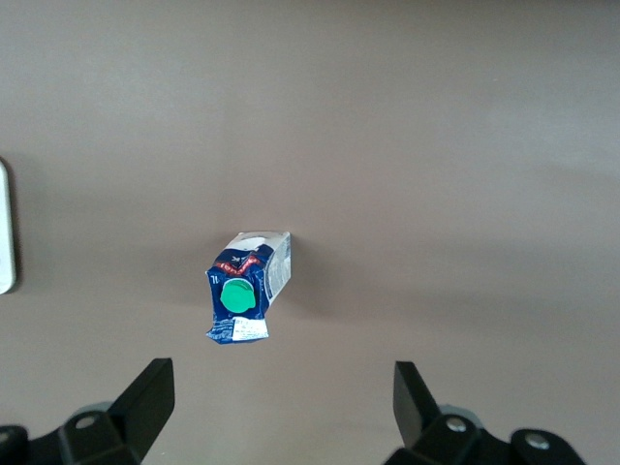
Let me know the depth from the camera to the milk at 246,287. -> 35.8 centimeters
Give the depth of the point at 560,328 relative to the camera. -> 55.1 centimeters
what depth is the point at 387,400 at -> 59.1 centimeters
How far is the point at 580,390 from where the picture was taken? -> 57.0 centimeters
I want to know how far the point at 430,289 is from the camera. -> 54.8 centimeters
